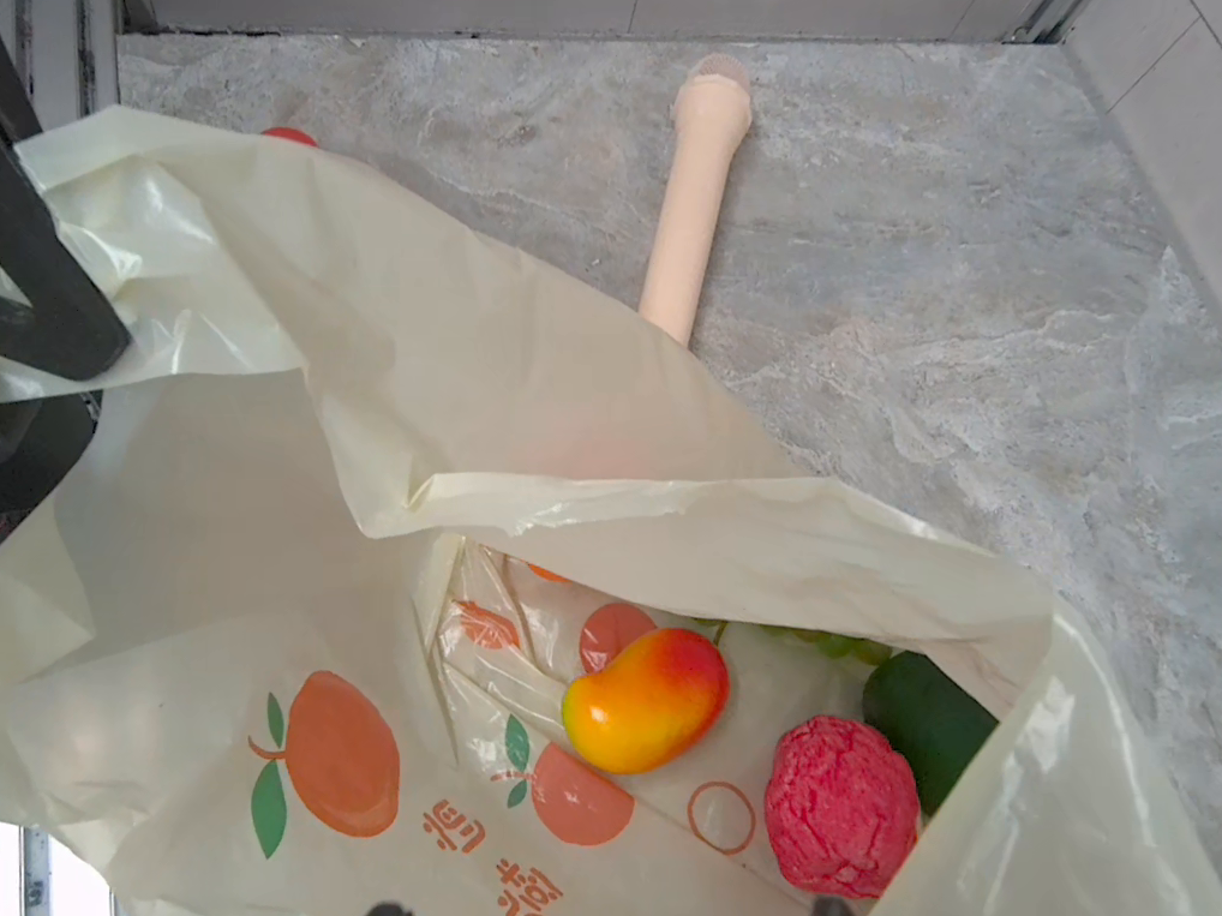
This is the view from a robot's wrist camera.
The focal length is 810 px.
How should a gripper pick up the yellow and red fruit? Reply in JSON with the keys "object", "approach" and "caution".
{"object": "yellow and red mango", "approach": "reach in through the bag opening and close gently around the sides of the fruit", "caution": "avoid pinching or snagging the thin plastic bag"}

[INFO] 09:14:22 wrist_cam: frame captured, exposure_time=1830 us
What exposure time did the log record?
1830 us

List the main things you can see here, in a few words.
Plastic bag, mango, crumpled pink ball, green grapes, dark green object, microphone-shaped object

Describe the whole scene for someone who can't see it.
A pale plastic bag printed with orange fruit hangs open over a grey, marble-patterned surface, and several colourful items can be seen inside it. A pale peach object shaped like a microphone lies on the surface behind the bag. Part of a dark gripper shows at the left edge.

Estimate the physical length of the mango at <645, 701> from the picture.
7.4 centimetres

